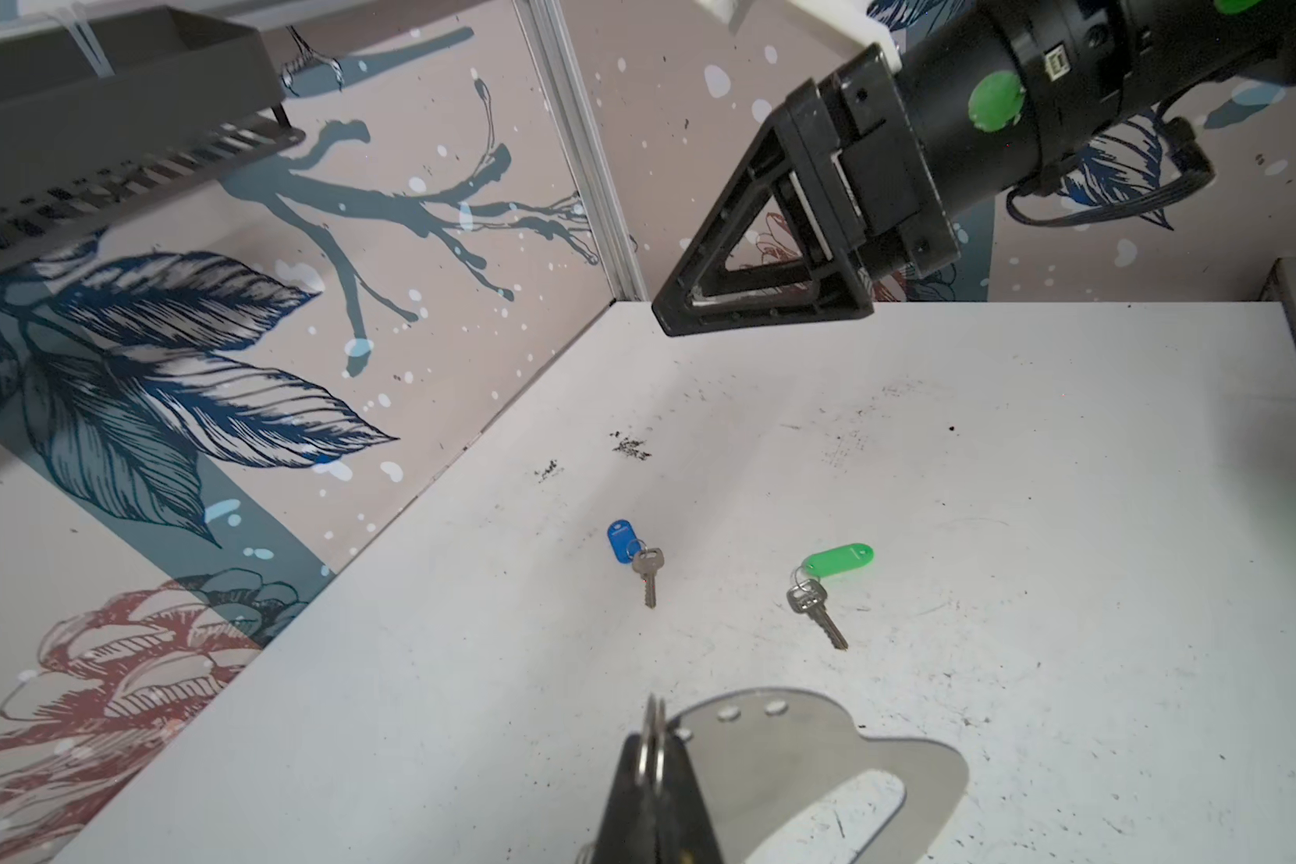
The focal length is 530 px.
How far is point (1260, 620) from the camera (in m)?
0.279
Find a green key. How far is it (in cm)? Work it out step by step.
Location: (848, 557)
Endpoints: (804, 569), (873, 551)
Apparent size = sqrt((873 - 804)^2 + (569 - 551)^2) = 71 px
Physical size: about 5.0 cm
Depth = focal length * physical size / apparent size = 530 * 5.0 / 71 = 37.3 cm
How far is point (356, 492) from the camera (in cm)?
58.4
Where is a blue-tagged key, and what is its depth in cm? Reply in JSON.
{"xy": [624, 538], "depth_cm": 45.5}
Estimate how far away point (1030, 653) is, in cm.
30.0
